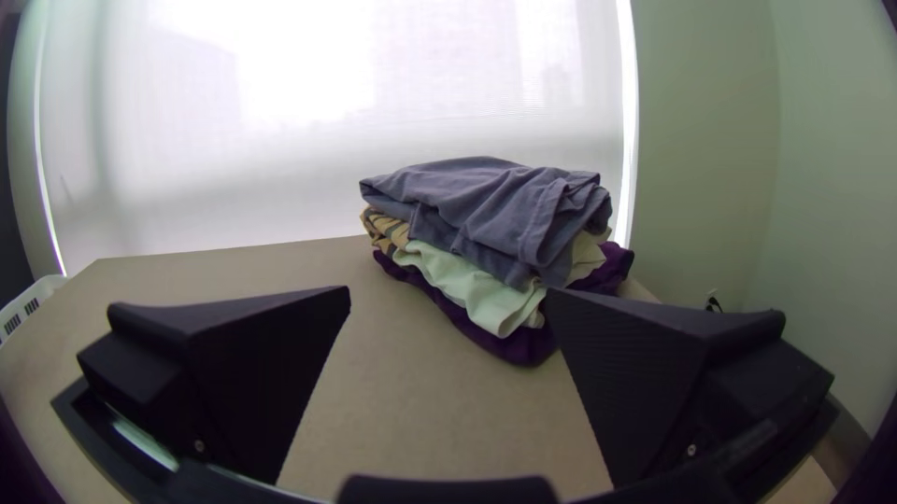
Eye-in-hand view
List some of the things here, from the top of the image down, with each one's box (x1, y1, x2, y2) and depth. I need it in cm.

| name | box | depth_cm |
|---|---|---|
| white roller blind | [40, 0, 626, 274] | 55.7 |
| gray folded shirt | [360, 157, 612, 289] | 27.4 |
| light green folded shirt | [392, 232, 605, 338] | 27.2 |
| dark purple folded shirt | [373, 242, 634, 367] | 24.7 |

